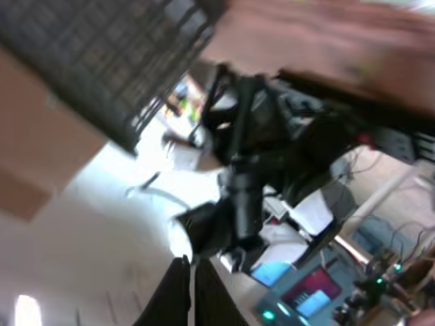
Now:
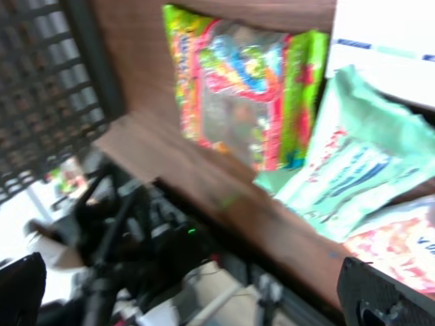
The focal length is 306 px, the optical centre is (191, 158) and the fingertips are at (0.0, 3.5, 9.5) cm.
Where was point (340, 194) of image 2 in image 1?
out of view
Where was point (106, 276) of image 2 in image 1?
[246, 171]
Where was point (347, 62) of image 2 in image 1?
out of view
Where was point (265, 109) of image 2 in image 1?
out of view
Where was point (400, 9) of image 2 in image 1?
out of view
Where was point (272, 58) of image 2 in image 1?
out of view
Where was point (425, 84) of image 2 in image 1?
out of view
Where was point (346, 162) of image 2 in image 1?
out of view
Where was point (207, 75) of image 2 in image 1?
out of view
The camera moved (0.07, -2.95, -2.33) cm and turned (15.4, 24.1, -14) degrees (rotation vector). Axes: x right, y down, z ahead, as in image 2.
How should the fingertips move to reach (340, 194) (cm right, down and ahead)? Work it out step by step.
Same point in image 1: out of view, so can't triangulate
Depth ≈ 21.1 cm
Right of the camera = (x - centre x) * depth / focal length = (340 - 191) * 21.1 / 306 = 10.3 cm
Down from the camera = (y - centre y) * depth / focal length = (194 - 158) * 21.1 / 306 = 2.5 cm
Offset = (right, down, depth) - fingertips = (10.3, 2.5, 21.1) - (0.0, 3.5, 9.5) = (10.3, -1.0, 11.6) cm
Would the fingertips close on that exact spot? no
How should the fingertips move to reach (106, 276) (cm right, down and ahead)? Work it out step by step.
Same point in image 1: (246, 171)
Lens distortion: small
Without the rotation = (246, 171) rotated by (-15.4, -24.1, 14) degrees = (99, 255)
Disparity in y = 255 - 276 = -21 px
Pixels from centre = 255 - 158 = 97 px
Depth = (focal length * move down - pixels from centre * move ahead) / disparity = (306 * (-2.95) - 97 * (-2.33)) / (-21) = (-902.7 - (-226.01)) / (-21) = -676.69 / (-21) = 32.2 cm
Right of the camera = (x - centre x) * depth / focal length = (106 - 191) * 32.2 / 306 = -8.9 cm
Down from the camera = (y - centre y) * depth / focal length = (276 - 158) * 32.2 / 306 = 12.4 cm
Offset = (right, down, depth) - fingertips = (-8.9, 12.4, 32.2) - (0.0, 3.5, 9.5) = (-8.9, 8.9, 22.7) cm
Would the fingertips close on that exact spot? no
